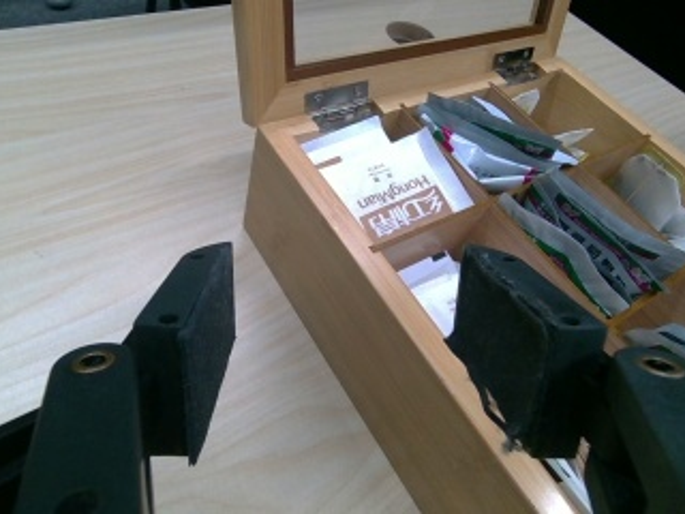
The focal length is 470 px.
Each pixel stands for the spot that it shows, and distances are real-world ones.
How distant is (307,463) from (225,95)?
253 millimetres

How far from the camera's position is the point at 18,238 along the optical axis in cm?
22.6

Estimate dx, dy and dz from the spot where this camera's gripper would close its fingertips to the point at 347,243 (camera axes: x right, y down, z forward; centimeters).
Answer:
(0.1, -1.3, 6.8)

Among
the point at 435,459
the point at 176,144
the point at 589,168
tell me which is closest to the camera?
the point at 435,459

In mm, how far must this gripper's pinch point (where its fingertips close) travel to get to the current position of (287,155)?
106

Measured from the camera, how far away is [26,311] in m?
0.21

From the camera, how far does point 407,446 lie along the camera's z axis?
0.19 m

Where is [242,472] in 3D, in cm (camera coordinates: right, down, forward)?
(-4.2, 9.1, 19.3)

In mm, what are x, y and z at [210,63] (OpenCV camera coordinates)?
(-101, -148, 348)

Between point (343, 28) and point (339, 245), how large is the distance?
315mm

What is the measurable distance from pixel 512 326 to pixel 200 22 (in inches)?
15.24

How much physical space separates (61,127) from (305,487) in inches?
9.91

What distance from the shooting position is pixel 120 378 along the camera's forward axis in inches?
2.47

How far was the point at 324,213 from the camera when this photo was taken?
0.19m

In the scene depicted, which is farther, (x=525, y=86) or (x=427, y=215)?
(x=525, y=86)

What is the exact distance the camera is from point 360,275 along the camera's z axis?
18.0cm

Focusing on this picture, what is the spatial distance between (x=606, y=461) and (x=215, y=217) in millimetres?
230

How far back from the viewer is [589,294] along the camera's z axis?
0.20 meters

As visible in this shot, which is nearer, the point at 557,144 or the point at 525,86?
the point at 557,144

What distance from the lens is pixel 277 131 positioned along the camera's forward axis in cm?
21.0

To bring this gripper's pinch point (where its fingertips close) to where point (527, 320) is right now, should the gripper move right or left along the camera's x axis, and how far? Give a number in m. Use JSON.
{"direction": "right", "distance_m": 0.030}

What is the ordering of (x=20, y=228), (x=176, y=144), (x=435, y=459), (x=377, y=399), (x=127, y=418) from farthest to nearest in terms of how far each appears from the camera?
1. (x=176, y=144)
2. (x=20, y=228)
3. (x=377, y=399)
4. (x=435, y=459)
5. (x=127, y=418)

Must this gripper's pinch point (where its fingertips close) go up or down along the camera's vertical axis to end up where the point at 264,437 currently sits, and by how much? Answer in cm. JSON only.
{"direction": "down", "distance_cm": 7.2}

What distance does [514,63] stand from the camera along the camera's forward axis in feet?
0.98

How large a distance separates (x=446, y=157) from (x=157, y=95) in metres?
0.21

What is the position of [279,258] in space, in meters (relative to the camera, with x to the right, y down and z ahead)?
(-0.033, 0.001, 0.238)

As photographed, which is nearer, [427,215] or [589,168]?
[427,215]
